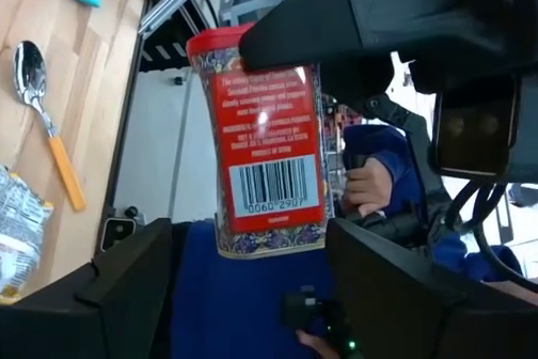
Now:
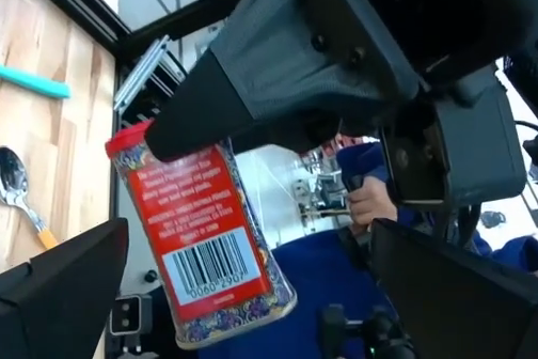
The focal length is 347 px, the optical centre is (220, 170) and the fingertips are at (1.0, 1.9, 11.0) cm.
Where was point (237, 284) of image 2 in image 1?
[294, 208]
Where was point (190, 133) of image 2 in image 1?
[292, 46]
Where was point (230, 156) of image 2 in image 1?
[317, 82]
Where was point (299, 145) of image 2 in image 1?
[350, 97]
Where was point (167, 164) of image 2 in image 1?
[253, 75]
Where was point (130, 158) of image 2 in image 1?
[217, 61]
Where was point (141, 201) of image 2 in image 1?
[219, 107]
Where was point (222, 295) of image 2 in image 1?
[278, 215]
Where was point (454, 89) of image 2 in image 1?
out of view
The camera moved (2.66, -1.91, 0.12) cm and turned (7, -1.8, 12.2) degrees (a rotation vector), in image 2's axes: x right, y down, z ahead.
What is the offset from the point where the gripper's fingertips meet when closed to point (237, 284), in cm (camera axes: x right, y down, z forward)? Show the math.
In image 1: (294, 208)
Lens distortion: small
Corrected for the turn = (294, 208) rotated by (-7, 1.8, -12.2) degrees = (318, 234)
Disparity in x = 318 - 237 = 81 px
Pixels from centre = 318 - 220 = 98 px
Depth = (focal length · move right - pixels from centre · move ahead) / disparity = (347 · 2.66 - 98 · 0.12) / 81 = (923.02 - 11.76) / 81 = 911.26 / 81 = 11.3 cm
Right of the camera = (x - centre x) · depth / focal length = (237 - 220) · 11.3 / 347 = 0.6 cm
Down from the camera = (y - centre y) · depth / focal length = (284 - 170) · 11.3 / 347 = 3.7 cm
Offset = (right, down, depth) - fingertips = (0.6, 3.7, 11.3) - (1.0, 1.9, 11.0) = (-0.4, 1.8, 0.3) cm
Between the fingers? maybe
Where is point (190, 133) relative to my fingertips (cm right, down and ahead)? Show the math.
In image 1: (292, 46)
Lens distortion: small
Corrected for the turn = (292, 46) rotated by (-7, 1.8, -12.2) degrees = (278, 78)
Disparity in x = 278 - 190 = 88 px
Pixels from centre = 278 - 220 = 58 px
Depth = (focal length · move right - pixels from centre · move ahead) / disparity = (347 · 2.66 - 58 · 0.12) / 88 = (923.02 - 6.96) / 88 = 916.06 / 88 = 10.4 cm
Right of the camera = (x - centre x) · depth / focal length = (190 - 220) · 10.4 / 347 = -0.9 cm
Down from the camera = (y - centre y) · depth / focal length = (133 - 170) · 10.4 / 347 = -1.1 cm
Offset = (right, down, depth) - fingertips = (-0.9, -1.1, 10.4) - (1.0, 1.9, 11.0) = (-1.9, -3.0, -0.6) cm
Between the fingers? no
